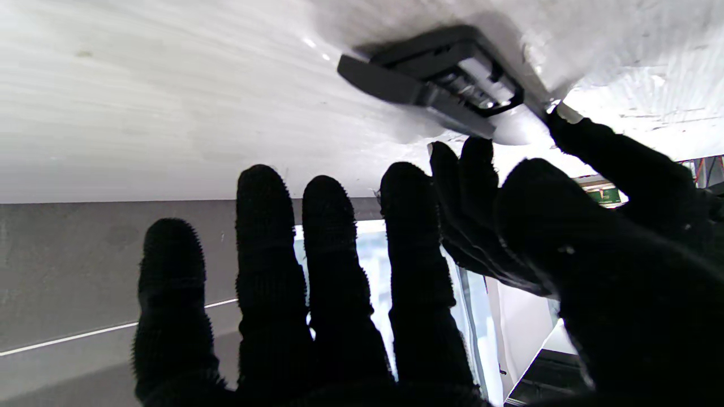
What distance separates the spot at pixel (x=613, y=91) from the camera? Tell me briefly. About 161 mm from the camera.
Measure how far the spot at pixel (x=679, y=78) and the spot at pixel (x=344, y=232) are from each other. Tell me briefly. 188 mm or so.
between the spot at pixel (x=67, y=298) and the spot at pixel (x=211, y=314) which is further from camera
Tell me briefly. I think the spot at pixel (x=211, y=314).
how far apart the spot at pixel (x=211, y=314) and the spot at pixel (x=466, y=340)
Tell me briefly. 752 mm
How much more distant than the spot at pixel (x=677, y=176) is the spot at pixel (x=466, y=340)? Tell me briefly. It's 765 mm deeper.
